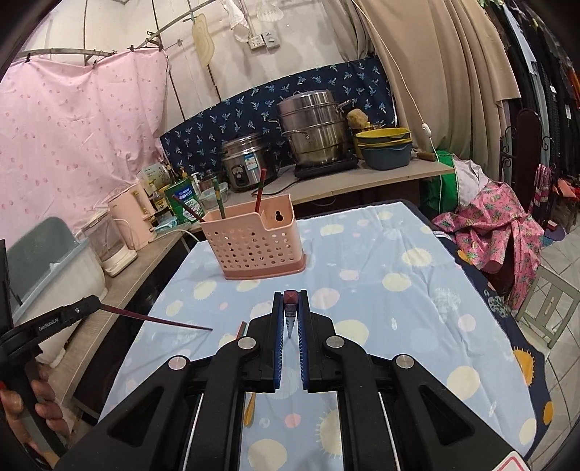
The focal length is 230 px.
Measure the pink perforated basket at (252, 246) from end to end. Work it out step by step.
Actual size: about 16.0 cm
Endpoints: (244, 203), (262, 278)
Size in pixels = sqrt((262 - 244)^2 + (278 - 203)^2) = 77 px
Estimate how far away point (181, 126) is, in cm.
116.1
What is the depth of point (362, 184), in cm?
72.6
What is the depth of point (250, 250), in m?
0.436
